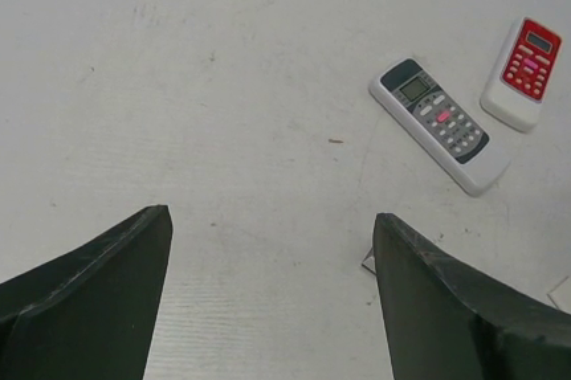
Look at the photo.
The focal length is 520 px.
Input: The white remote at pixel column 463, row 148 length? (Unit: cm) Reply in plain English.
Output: Tip to tip, the white remote at pixel column 463, row 148 measures about 12.8 cm.
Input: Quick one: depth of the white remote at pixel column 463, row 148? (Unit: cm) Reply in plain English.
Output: The white remote at pixel column 463, row 148 appears at a camera distance of 43.2 cm.
